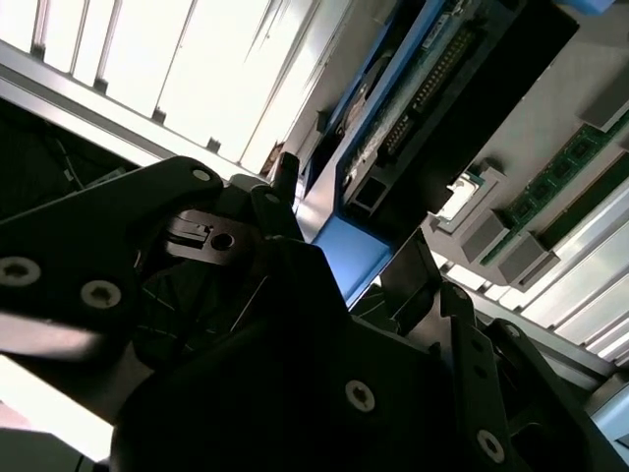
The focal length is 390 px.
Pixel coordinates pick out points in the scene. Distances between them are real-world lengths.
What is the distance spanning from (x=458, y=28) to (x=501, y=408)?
8.6cm

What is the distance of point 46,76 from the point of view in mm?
245

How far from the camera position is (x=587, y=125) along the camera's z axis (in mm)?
237

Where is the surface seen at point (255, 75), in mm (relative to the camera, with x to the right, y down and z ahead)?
(-36, -99, 241)

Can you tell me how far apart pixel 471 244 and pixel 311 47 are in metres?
0.171

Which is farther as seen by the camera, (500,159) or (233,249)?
(500,159)

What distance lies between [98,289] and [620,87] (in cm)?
27.8

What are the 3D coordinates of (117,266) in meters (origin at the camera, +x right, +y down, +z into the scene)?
(-0.035, 0.006, 0.068)

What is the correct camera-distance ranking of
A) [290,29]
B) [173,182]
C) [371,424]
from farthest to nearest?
[290,29], [173,182], [371,424]

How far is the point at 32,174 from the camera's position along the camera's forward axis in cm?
119.0

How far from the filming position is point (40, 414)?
0.198 ft

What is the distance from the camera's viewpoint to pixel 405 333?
0.123 meters

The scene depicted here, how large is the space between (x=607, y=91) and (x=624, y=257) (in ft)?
0.455

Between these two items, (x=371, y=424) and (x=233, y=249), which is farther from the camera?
(x=233, y=249)

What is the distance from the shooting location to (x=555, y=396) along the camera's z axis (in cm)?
9.7

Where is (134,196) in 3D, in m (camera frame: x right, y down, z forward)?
(-0.040, -0.008, 0.085)

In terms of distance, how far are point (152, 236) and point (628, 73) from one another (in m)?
0.269

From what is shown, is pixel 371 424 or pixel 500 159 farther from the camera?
pixel 500 159

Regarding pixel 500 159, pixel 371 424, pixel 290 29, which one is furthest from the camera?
pixel 500 159

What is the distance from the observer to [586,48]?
0.220 metres

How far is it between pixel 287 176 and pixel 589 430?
0.108m

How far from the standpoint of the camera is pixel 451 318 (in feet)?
0.338

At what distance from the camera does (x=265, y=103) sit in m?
0.251
